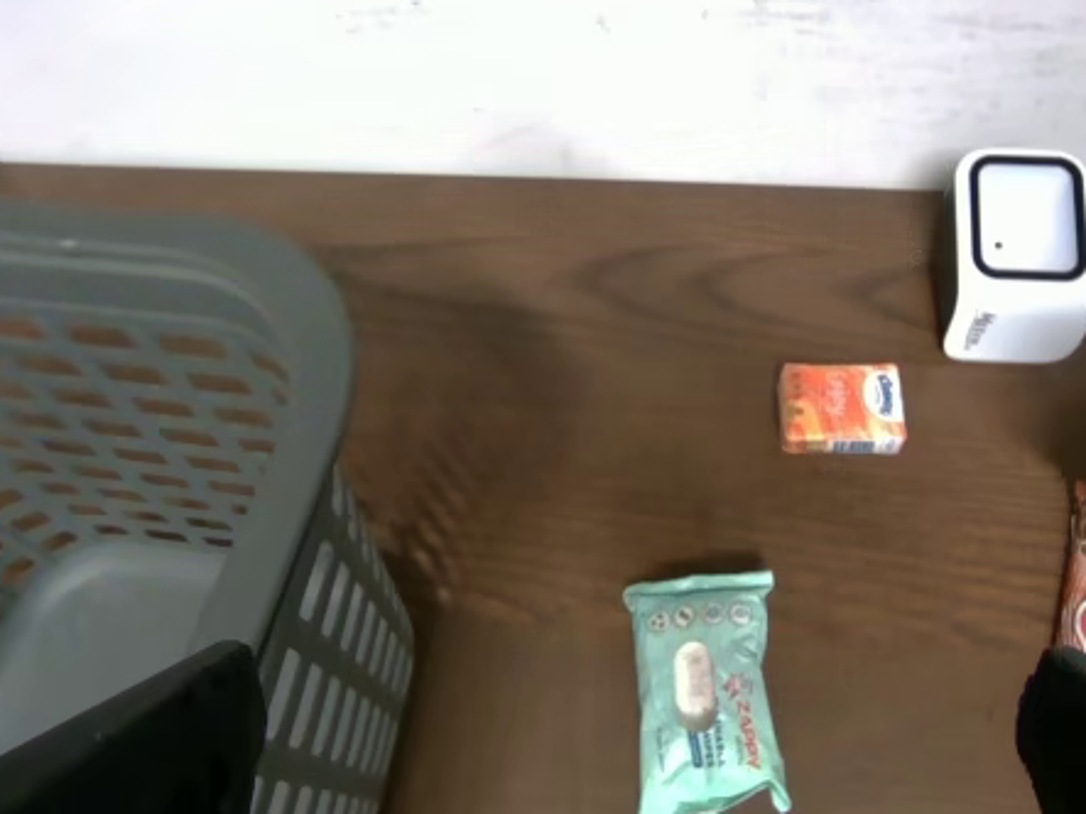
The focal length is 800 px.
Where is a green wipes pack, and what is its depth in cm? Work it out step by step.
Pixel: (709, 739)
Edge pixels: (640, 707), (765, 696)
Apparent span = sqrt((765 - 640)^2 + (707 - 696)^2) = 125 px
Physical span ≈ 6.5 cm
Depth = focal length * physical span / apparent span = 800 * 6.5 / 125 = 41.6 cm
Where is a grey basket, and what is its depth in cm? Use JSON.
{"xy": [104, 521], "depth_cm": 44.2}
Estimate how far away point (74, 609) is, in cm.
46.4
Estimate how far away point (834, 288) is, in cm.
58.1
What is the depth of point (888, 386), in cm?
50.3
